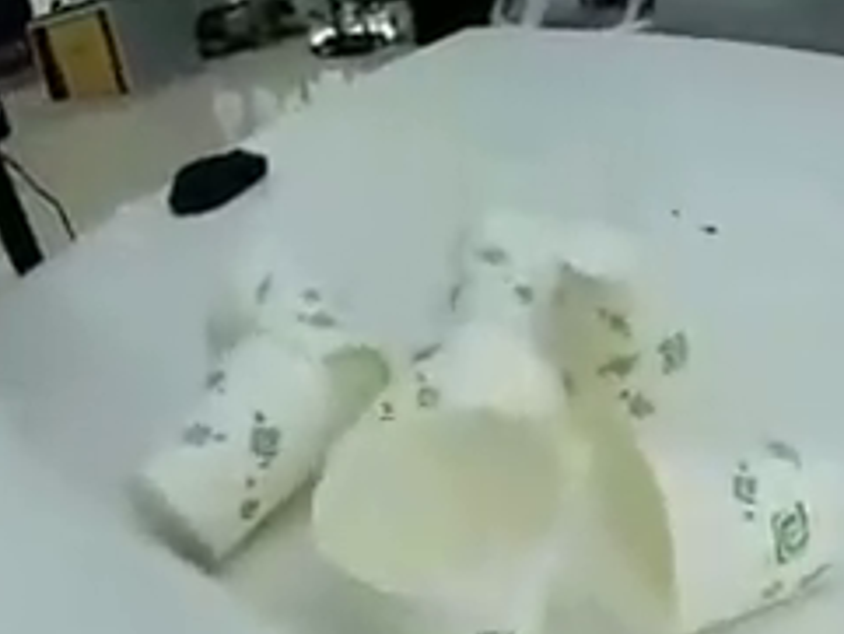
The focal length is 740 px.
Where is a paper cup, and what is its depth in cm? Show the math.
Location: (404, 506)
Endpoints: (330, 560), (558, 560)
Size in pixels = 558 - 330 = 228 px
Actual size ~ 6.4 cm
Distance = focal length * actual size / size in pixels = 740 * 6.4 / 228 = 20.8 cm
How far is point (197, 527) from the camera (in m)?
0.282
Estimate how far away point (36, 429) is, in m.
0.408
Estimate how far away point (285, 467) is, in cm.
29.7
